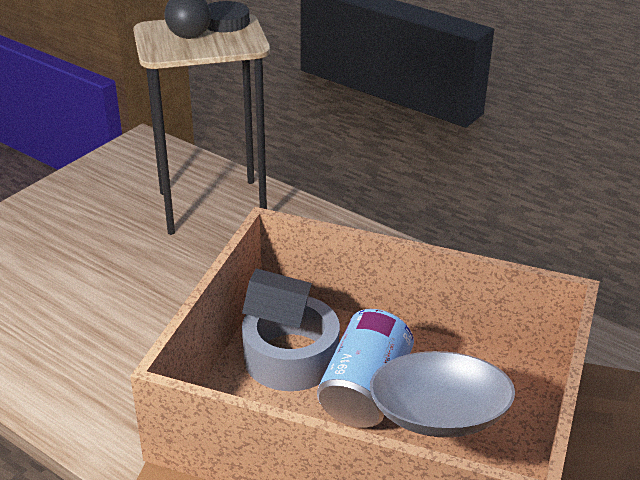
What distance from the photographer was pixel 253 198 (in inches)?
53.27

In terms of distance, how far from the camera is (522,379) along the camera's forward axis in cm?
106.0

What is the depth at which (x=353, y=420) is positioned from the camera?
3.245 feet

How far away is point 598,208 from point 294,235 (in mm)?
1581

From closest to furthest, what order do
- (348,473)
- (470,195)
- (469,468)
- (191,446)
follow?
(469,468), (348,473), (191,446), (470,195)

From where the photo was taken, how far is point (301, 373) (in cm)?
102.8

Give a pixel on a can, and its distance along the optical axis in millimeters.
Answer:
[359, 365], 967 millimeters

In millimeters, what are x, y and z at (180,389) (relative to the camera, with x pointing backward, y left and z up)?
(-882, 130, -139)

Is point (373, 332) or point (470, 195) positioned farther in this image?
point (470, 195)

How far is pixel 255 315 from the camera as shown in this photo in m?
1.047

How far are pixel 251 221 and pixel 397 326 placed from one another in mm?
216

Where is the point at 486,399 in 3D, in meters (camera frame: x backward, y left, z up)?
(-0.952, -0.167, -0.160)

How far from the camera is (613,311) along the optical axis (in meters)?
2.164

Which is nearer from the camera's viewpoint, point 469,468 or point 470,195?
point 469,468

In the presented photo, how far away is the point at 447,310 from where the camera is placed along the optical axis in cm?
109.6

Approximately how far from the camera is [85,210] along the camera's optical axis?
132.5cm

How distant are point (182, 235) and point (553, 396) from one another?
1.748ft

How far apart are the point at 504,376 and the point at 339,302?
0.862 feet
